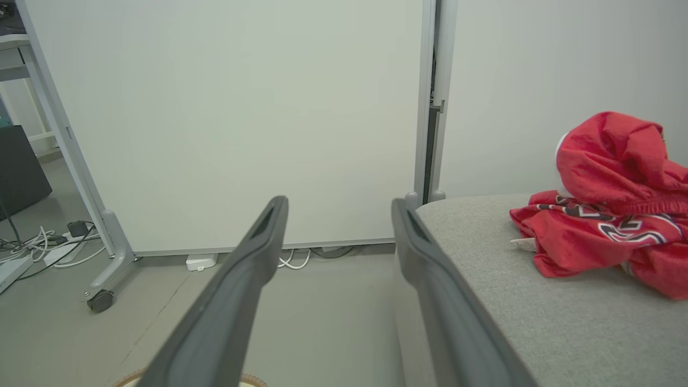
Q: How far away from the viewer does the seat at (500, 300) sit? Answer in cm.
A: 27.9 cm, roughly.
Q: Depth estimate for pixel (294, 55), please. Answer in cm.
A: Close to 63.8 cm.
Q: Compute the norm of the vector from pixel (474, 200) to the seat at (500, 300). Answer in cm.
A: It's about 25.1 cm.
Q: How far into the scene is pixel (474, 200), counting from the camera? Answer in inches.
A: Somewhere near 19.4 in.
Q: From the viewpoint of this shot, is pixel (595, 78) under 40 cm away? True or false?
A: false
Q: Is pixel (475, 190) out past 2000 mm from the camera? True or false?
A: false
